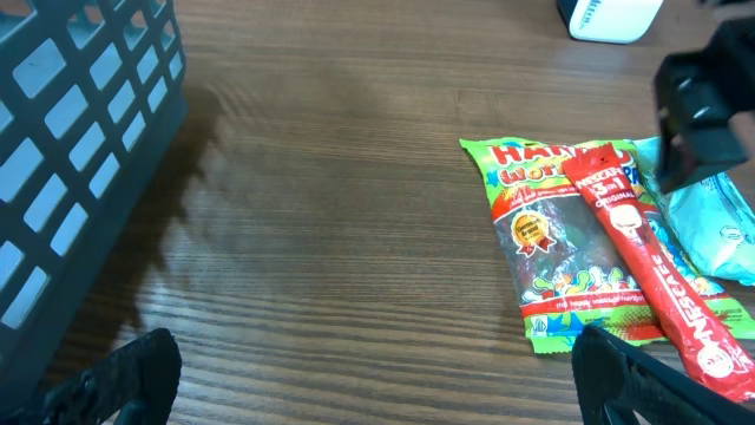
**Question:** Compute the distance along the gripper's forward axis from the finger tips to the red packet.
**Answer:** 6.9 cm

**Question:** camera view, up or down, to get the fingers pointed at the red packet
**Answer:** down

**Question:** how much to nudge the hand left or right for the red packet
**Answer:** right: 17.4 cm

